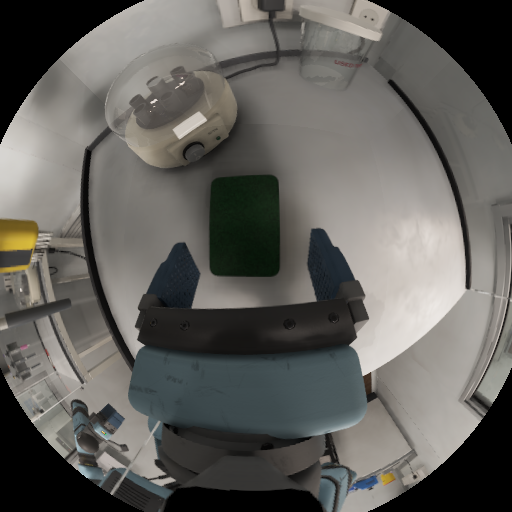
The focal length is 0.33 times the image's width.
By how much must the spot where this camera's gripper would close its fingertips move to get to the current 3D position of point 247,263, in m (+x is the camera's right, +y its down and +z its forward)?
(-0.002, 0.008, 0.017)

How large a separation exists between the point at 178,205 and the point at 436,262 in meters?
0.396

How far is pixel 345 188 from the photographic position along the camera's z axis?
16.8 centimetres

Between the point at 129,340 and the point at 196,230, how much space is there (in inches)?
8.89

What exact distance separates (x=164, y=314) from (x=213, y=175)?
0.165 metres

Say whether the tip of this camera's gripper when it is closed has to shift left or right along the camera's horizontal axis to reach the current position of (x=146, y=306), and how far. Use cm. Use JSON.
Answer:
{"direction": "left", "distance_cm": 5.6}

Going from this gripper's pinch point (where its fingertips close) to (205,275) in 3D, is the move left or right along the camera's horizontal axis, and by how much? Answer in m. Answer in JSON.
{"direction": "left", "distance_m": 0.052}

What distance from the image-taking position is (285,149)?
0.171 m

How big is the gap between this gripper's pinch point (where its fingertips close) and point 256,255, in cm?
1.8

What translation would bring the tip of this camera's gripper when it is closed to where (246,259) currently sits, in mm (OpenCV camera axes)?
(-3, 5, 17)

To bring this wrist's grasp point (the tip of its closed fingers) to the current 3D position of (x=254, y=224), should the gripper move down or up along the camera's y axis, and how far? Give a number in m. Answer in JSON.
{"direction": "up", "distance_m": 0.026}

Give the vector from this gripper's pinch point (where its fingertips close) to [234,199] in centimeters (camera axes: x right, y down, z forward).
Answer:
(-1.4, -5.0, 1.5)

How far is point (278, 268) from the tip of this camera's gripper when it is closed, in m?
0.033

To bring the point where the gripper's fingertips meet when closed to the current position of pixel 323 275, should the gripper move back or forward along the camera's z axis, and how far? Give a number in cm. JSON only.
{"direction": "back", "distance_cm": 3.8}

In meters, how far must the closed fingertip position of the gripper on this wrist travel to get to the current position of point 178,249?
0.054

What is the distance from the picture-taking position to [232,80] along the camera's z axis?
6.59 inches

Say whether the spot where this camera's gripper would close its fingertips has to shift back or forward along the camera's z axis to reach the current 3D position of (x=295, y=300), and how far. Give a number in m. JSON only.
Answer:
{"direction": "forward", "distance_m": 0.048}

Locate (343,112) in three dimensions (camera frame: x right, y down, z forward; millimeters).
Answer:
(129, -212, 160)

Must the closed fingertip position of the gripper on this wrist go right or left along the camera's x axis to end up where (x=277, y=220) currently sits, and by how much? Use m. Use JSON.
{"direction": "right", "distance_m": 0.025}

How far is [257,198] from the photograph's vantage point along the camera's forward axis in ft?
0.475
